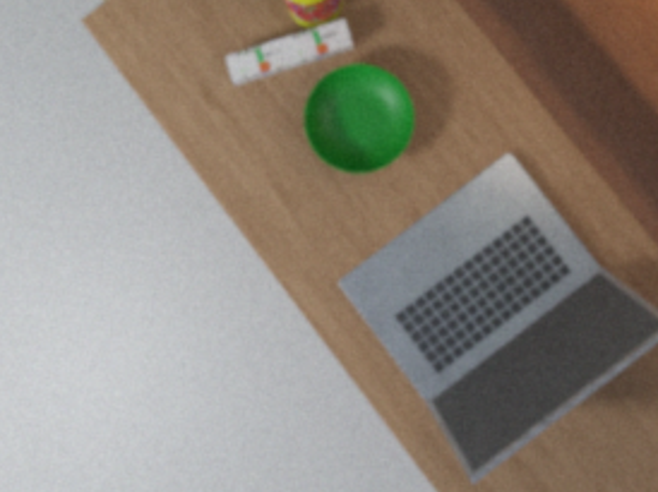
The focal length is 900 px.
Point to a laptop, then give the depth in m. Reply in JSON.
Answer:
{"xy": [500, 315], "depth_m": 1.428}

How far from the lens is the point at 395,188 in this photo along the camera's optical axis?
144.8 cm

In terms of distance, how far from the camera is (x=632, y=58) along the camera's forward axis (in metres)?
1.428

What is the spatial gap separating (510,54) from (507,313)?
86.0 centimetres

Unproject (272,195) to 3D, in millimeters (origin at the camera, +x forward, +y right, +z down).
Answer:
(1461, -91, -82)

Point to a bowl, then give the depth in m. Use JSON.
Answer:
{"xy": [359, 118], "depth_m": 1.447}

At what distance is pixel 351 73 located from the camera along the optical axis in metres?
1.425

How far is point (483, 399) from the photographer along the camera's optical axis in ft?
4.432

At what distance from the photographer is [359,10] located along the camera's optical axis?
4.752ft

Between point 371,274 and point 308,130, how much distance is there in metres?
0.248

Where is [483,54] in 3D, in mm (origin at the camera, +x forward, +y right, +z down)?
(1436, 251, -310)

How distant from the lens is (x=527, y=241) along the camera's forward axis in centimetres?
142.3

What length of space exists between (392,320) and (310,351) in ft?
3.188

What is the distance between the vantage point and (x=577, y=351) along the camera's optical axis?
130.2 cm

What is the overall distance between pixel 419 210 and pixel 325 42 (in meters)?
0.307

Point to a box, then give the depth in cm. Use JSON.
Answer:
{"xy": [289, 51], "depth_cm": 142.0}

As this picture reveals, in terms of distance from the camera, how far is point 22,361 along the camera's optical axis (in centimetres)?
243.6
